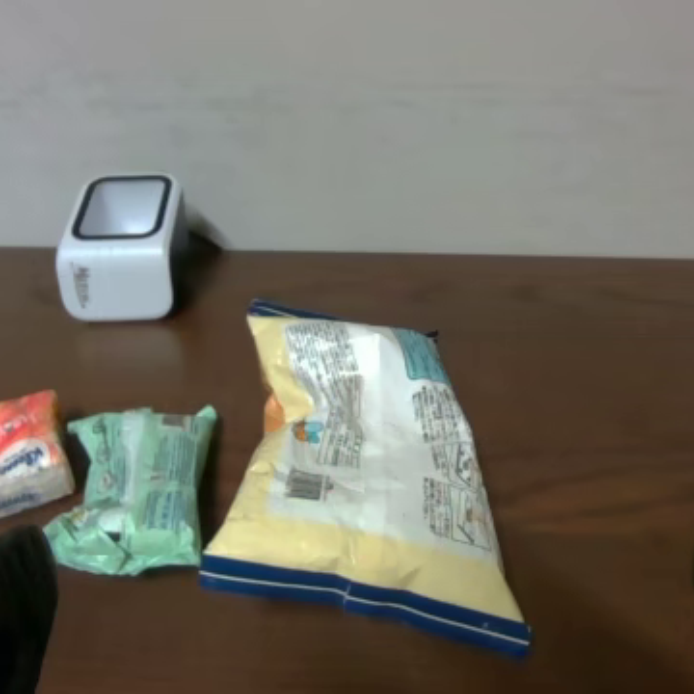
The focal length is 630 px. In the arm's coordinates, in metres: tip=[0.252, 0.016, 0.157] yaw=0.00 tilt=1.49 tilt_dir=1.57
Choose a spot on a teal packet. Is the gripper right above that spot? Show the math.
Teal packet: at (128, 533)
Going straight down, the gripper lands: below the image
Error right in the image ≈ -0.105 m
Error up in the image ≈ 0.135 m
Image right, in the arm's axes = (cos(yaw), sin(yaw)) = (cos(0.00), sin(0.00)) = (1.000, 0.000)
Image up, in the arm's axes = (-sin(yaw), cos(yaw)) = (0.000, 1.000)
Move = error right × image right + error up × image up = -0.105 × (1.000, 0.000) + 0.135 × (0.000, 1.000) = (-0.105, 0.135) m
Target = tip + move = (0.252, 0.016) + (-0.105, 0.135) = (0.147, 0.151) m
Distance to move = √((-0.105)² + 0.135²) = 0.171 m
Lined up (within 0.02 m)? 0.171 ≥ 0.02, so no
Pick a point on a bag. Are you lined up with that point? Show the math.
Bag: at (359, 527)
Going straight down, the gripper lands: below the image
Error right in the image ≈ -0.002 m
Error up in the image ≈ 0.114 m
Image right, in the arm's axes = (cos(yaw), sin(yaw)) = (cos(0.00), sin(0.00)) = (1.000, 0.000)
Image up, in the arm's axes = (-sin(yaw), cos(yaw)) = (0.000, 1.000)
Move = error right × image right + error up × image up = -0.002 × (1.000, 0.000) + 0.114 × (0.000, 1.000) = (-0.002, 0.114) m
Target = tip + move = (0.252, 0.016) + (-0.002, 0.114) = (0.250, 0.130) m
Distance to move = √((-0.002)² + 0.114²) = 0.114 m
Lined up (within 0.02 m)? 0.114 ≥ 0.02, so no
